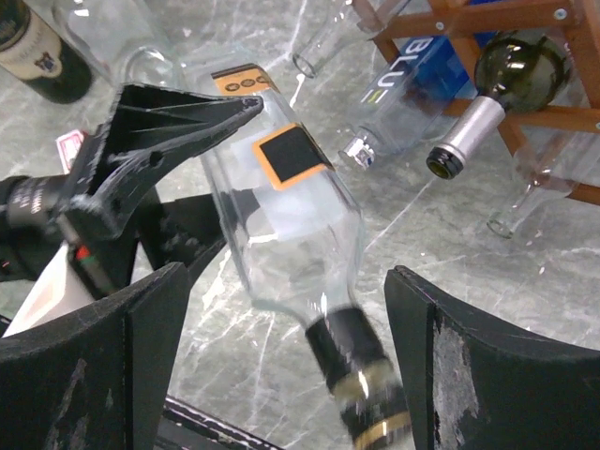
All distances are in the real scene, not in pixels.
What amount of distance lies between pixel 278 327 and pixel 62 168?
1.158 feet

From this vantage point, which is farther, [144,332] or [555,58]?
[555,58]

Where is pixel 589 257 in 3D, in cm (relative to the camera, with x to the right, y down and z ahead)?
(31.8, 3.5, 44.1)

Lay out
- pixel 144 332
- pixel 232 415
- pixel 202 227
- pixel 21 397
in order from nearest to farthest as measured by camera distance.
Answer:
pixel 21 397, pixel 144 332, pixel 202 227, pixel 232 415

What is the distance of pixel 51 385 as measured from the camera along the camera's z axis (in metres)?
0.070

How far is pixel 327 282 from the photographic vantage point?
0.595ft

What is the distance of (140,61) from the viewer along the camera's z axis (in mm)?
489

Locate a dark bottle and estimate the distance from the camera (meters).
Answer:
(506,75), 0.325 meters

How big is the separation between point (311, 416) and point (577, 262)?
33.5cm

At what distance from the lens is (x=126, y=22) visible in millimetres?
428

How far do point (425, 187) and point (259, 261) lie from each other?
1.105 ft

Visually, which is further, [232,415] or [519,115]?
[232,415]

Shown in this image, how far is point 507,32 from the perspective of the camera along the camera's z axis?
1.081ft

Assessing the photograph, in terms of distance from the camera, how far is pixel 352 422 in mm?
148

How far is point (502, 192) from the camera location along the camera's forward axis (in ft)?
1.529

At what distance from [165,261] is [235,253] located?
79 mm

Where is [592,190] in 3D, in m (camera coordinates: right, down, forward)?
(0.287, -0.034, 0.394)

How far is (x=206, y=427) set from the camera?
442mm

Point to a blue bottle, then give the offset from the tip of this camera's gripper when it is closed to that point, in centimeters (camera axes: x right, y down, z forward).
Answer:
(405, 84), offset (10.7, -15.4, 24.4)
